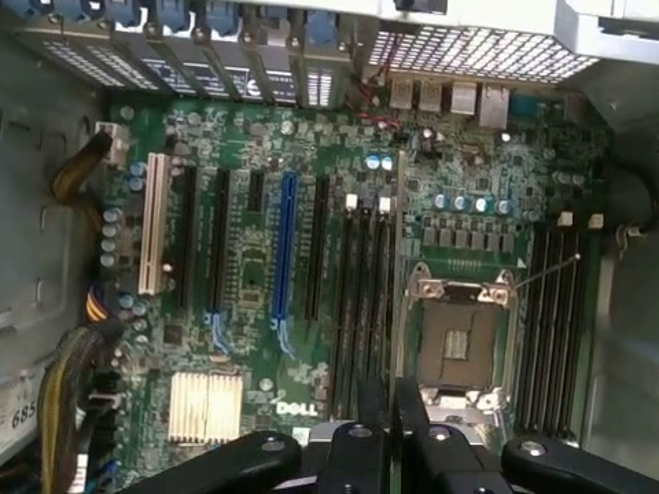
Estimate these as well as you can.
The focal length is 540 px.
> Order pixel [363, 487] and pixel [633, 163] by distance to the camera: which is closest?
pixel [363, 487]
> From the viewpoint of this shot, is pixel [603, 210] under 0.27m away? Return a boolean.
False
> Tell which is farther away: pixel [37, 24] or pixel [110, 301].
pixel [110, 301]
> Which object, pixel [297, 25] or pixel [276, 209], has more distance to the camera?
pixel [276, 209]
